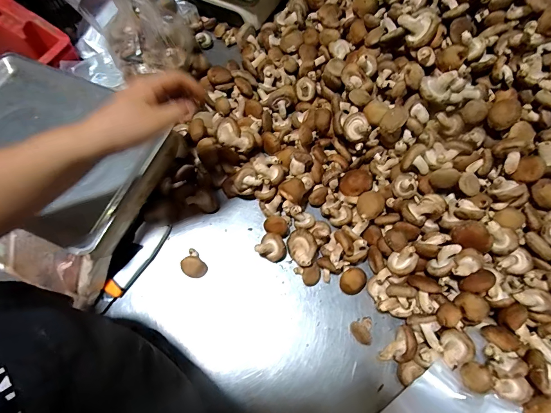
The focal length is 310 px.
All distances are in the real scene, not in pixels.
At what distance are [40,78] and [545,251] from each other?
2.680ft

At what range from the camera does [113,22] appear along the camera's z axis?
0.566 m

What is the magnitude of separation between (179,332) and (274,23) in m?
0.664

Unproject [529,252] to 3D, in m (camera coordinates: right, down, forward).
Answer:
(0.363, 0.066, 0.439)

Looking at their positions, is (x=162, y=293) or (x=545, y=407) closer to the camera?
(x=545, y=407)

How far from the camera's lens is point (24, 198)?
309 mm

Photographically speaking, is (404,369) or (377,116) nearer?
(404,369)

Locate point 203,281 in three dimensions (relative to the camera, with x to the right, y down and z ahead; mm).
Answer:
(-119, 124, 506)

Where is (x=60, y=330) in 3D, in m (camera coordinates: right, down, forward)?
(-0.162, 0.093, 0.230)

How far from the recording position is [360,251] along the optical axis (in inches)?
19.45

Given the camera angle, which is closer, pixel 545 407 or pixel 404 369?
pixel 545 407

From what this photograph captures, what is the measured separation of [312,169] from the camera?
0.540 m

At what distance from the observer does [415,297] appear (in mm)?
457

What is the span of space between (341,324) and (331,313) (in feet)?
0.074

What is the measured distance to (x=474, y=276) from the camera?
41.9 centimetres

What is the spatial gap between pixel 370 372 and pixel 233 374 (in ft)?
0.667

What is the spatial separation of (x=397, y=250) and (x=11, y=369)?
1.439ft

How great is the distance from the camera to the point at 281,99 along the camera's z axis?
587 millimetres

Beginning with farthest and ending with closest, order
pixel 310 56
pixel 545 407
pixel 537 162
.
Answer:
pixel 310 56
pixel 537 162
pixel 545 407

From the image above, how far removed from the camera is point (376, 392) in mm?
446

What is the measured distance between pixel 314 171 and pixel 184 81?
275 millimetres

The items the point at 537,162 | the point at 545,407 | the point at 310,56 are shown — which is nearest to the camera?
the point at 545,407

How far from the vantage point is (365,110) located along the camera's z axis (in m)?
0.515
